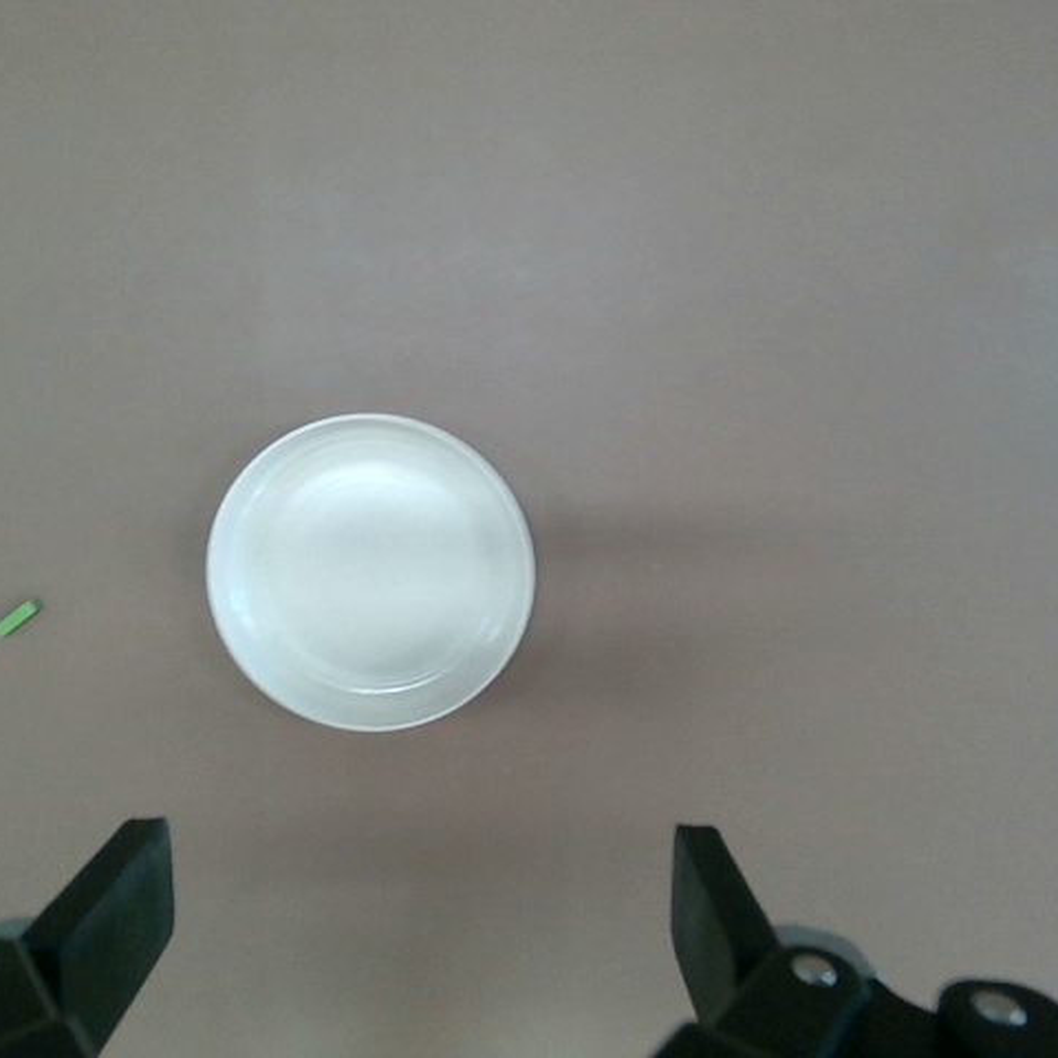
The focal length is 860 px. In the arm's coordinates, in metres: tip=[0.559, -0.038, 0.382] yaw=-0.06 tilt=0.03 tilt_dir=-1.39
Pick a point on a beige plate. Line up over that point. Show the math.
Beige plate: at (371, 574)
Going straight down, the gripper lands at: (459, 542)
Error right in the image ≈ -0.055 m
Error up in the image ≈ -0.019 m
Image right, in the arm's axes = (cos(yaw), sin(yaw)) = (cos(-0.06), sin(-0.06)) = (0.998, -0.060)
Image up, in the arm's axes = (-sin(yaw), cos(yaw)) = (0.060, 0.998)
Move = error right * image right + error up * image up = -0.055 * (0.998, -0.060) + (-0.019) * (0.060, 0.998) = (-0.056, -0.016) m
Goal = tip + move = (0.559, -0.038) + (-0.056, -0.016) = (0.503, -0.054) m
Distance to move = sqrt((-0.056)^2 + (-0.016)^2) = 0.058 m
Already lined up (within 0.02 m)? 0.058 >= 0.02, so no
